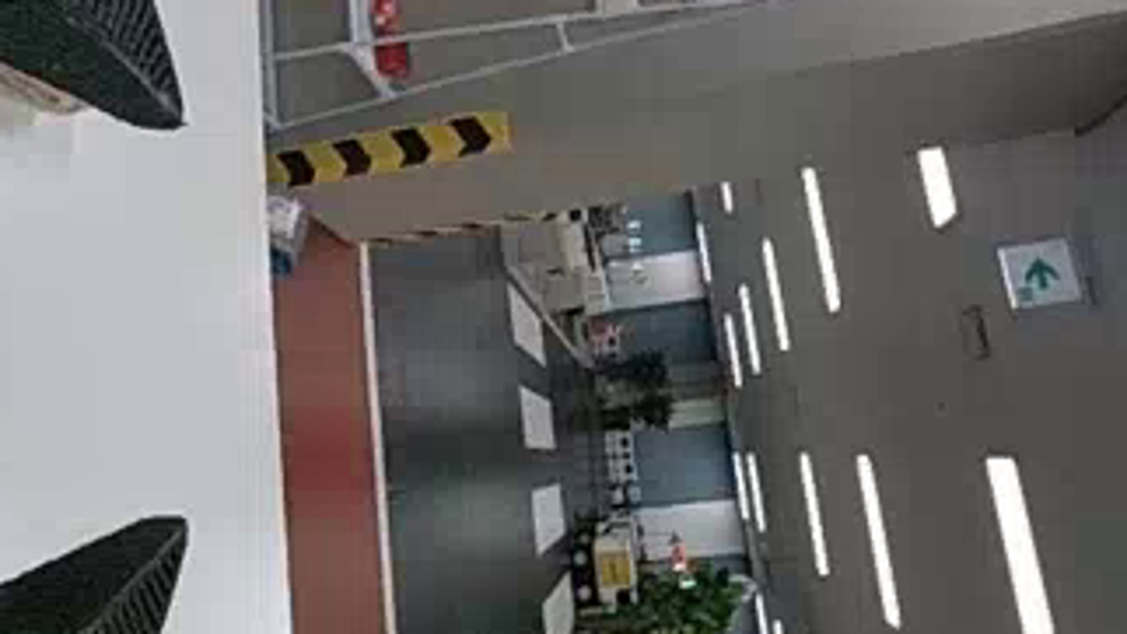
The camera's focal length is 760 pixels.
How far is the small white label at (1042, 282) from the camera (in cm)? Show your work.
Real span: about 23.8 cm
Endpoints: (1036, 242), (1046, 308)
Span in the image = sqrt((1046 - 1036)^2 + (308 - 242)^2) = 67 px
Distance from the camera = focal length * real span / span in the image = 760 * 23.8 / 67 = 270.0 cm
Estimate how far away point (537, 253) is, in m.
7.158
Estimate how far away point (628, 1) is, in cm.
221.3
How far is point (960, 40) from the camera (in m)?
1.986
